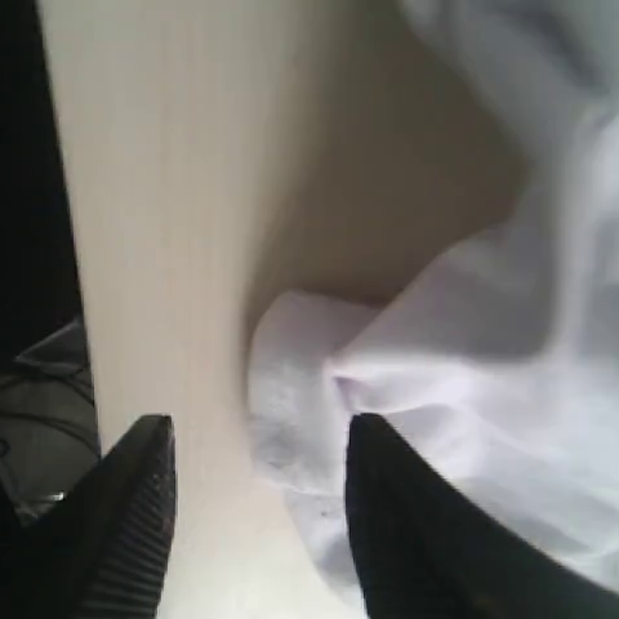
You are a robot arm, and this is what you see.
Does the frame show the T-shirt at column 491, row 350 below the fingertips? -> No.
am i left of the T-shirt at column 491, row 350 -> yes
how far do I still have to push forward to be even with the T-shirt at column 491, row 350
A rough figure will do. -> It's 8 centimetres.
